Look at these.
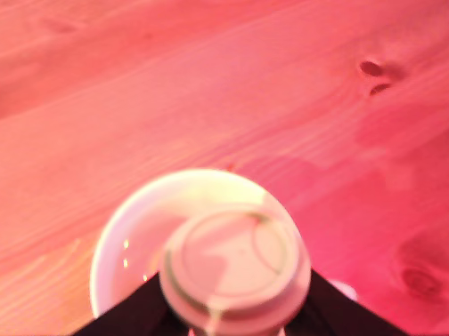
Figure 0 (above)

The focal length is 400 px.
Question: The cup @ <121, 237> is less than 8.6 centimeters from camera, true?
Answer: no

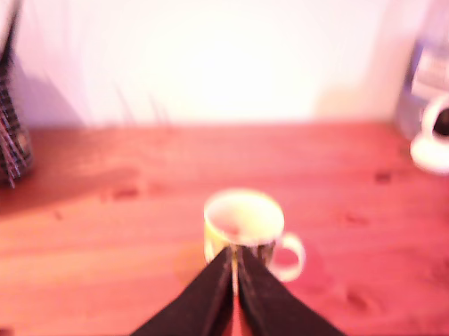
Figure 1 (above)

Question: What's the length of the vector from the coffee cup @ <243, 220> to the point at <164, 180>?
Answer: The distance is about 17.1 centimeters.

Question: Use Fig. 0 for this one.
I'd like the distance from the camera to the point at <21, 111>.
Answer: The depth is 25.6 centimeters.

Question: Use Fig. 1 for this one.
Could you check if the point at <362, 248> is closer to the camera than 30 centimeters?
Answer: no

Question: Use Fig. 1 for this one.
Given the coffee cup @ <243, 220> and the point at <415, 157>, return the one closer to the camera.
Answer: The coffee cup @ <243, 220> is closer.

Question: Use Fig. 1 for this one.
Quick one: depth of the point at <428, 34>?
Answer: Looks like 76.0 centimeters.

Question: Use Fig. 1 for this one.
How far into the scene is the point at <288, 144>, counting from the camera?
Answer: Roughly 71.4 centimeters.

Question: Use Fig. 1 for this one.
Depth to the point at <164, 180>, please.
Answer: It's 58.3 centimeters away.

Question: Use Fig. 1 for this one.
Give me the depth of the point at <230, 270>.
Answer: Roughly 11.5 centimeters from the viewpoint.

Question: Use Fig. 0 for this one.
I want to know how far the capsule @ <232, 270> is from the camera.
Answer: 9.0 centimeters from the camera.

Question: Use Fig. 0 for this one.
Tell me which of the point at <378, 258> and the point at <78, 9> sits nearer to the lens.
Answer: The point at <378, 258> is closer to the camera.

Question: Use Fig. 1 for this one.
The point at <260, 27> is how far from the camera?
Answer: Depth: 69.3 centimeters.

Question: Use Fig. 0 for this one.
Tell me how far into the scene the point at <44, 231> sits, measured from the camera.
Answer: It's about 22.9 centimeters away.

